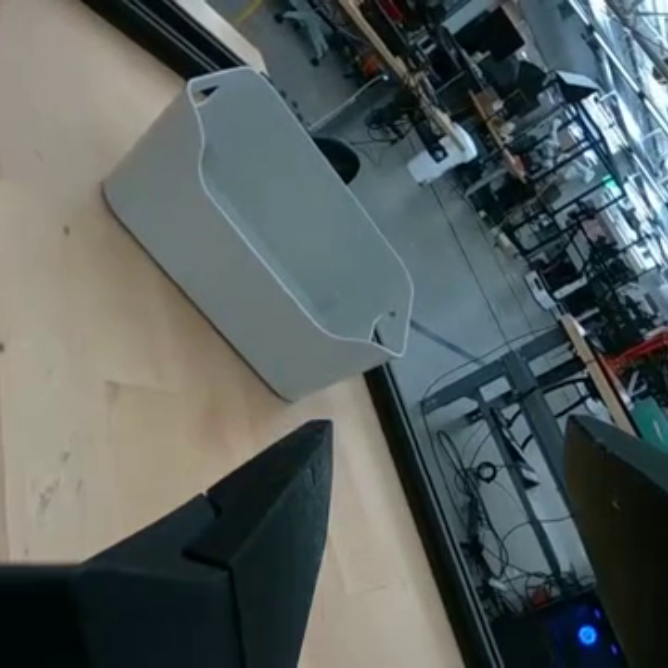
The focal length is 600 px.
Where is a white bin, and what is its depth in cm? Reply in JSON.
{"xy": [273, 242], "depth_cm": 46.5}
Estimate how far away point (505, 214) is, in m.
4.55
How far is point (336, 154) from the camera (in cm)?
63.6
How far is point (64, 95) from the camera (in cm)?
35.2
